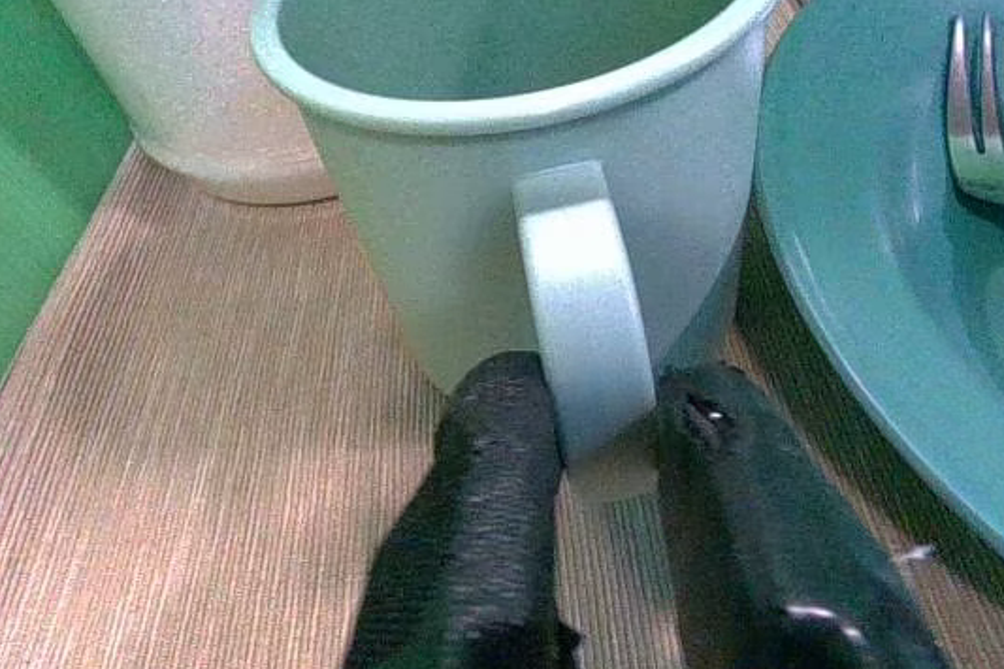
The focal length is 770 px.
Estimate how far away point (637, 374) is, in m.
0.086
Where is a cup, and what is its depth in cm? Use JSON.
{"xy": [520, 59], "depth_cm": 16.3}
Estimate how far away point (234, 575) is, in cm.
15.2
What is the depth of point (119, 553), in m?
0.158
